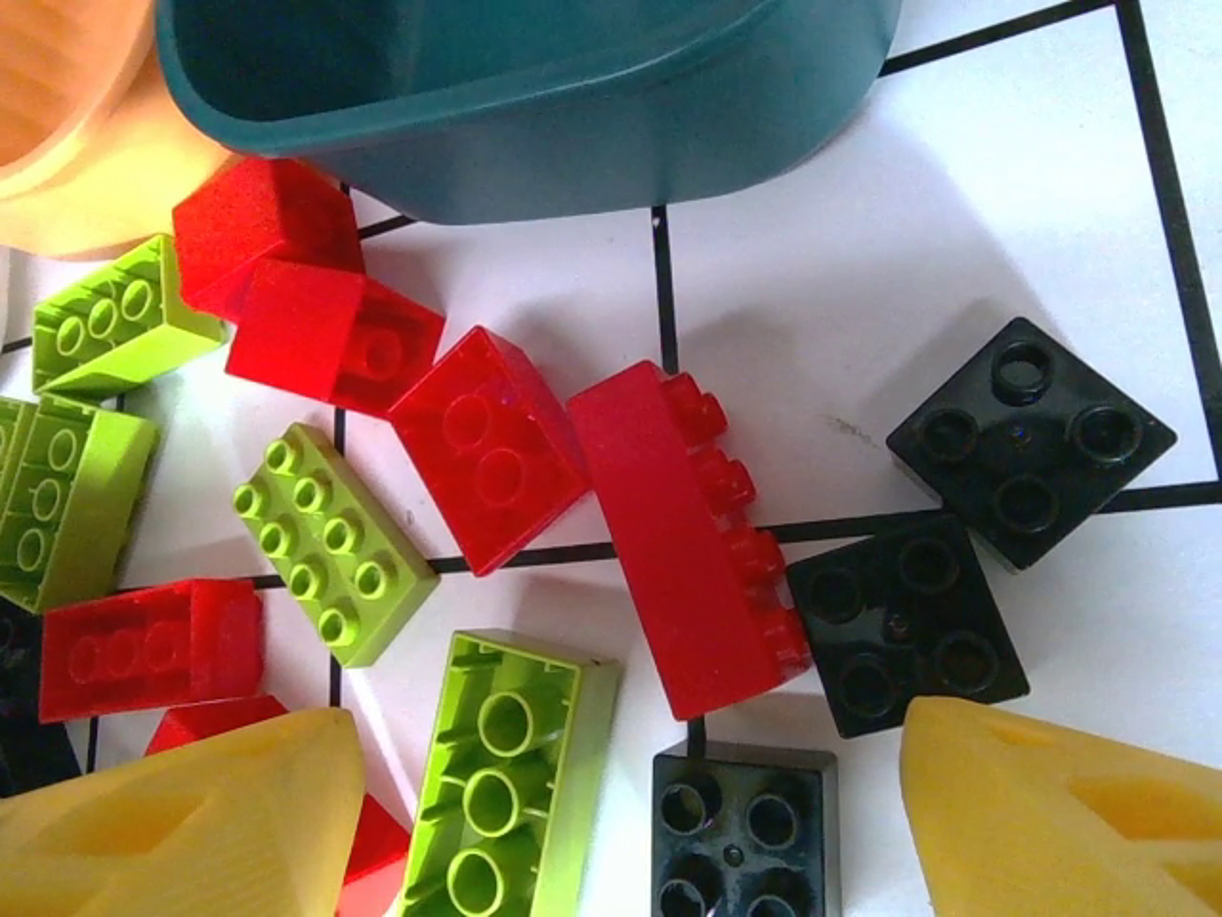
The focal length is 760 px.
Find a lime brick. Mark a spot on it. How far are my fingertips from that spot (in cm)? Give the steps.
Where the fingertips would meet: at (627, 745), depth ≈ 9.3 cm
Lime brick: at (354, 572), depth ≈ 19.0 cm
Ahead = object depth − fingertip depth = 19.0 − 9.3 = 9.7 cm
Right of the fingertips ≈ -6.7 cm
Down from the fingertips ≈ -0.8 cm
Straight-line distance = √(ahead² + right² + down²) = √(9.7² + (-6.7)² + (-0.8)²) = 11.8 cm
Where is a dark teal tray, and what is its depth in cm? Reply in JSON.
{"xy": [461, 109], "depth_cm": 12.5}
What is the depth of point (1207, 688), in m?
0.125
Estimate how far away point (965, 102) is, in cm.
15.7
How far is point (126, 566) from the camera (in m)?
0.242
